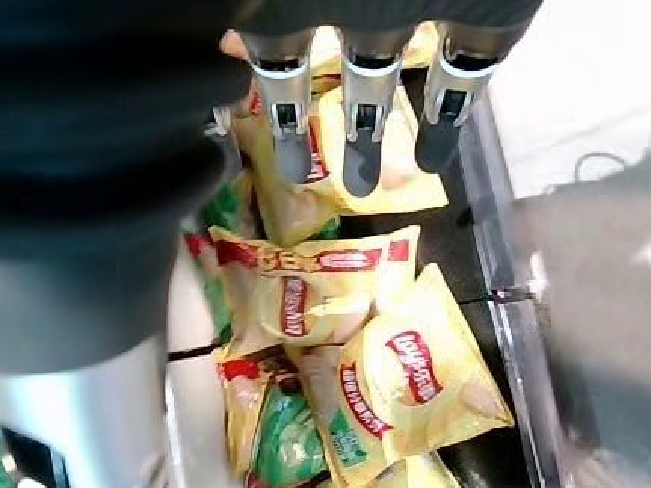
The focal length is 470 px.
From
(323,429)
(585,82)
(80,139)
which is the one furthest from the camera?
(585,82)

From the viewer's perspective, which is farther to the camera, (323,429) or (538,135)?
(538,135)

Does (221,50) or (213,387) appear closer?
(221,50)

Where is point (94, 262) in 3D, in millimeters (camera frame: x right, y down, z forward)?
(-33, 3, 66)

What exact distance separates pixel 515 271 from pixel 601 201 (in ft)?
0.36

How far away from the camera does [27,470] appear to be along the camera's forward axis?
9.2 centimetres

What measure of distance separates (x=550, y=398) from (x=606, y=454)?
0.09m

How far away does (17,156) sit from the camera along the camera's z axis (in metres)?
0.06

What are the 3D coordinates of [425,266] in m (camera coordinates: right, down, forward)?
(0.098, 0.023, 0.482)

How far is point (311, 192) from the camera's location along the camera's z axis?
1.513ft

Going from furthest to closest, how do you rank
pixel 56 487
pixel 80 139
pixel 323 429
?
pixel 323 429
pixel 56 487
pixel 80 139

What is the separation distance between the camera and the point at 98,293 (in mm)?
69

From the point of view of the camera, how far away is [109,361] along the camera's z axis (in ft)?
0.26

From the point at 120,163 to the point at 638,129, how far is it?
522 millimetres

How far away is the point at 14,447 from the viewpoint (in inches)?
3.50

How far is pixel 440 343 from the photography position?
0.43 metres

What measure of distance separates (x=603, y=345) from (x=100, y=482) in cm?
49.0

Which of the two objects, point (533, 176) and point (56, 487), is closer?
point (56, 487)

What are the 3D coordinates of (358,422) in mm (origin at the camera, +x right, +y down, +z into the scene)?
(29, 154, 401)

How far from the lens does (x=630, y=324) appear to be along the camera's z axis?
462 millimetres

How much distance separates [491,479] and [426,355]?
5.48 inches

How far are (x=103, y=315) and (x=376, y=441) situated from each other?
1.199 feet

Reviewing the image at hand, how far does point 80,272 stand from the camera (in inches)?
2.59
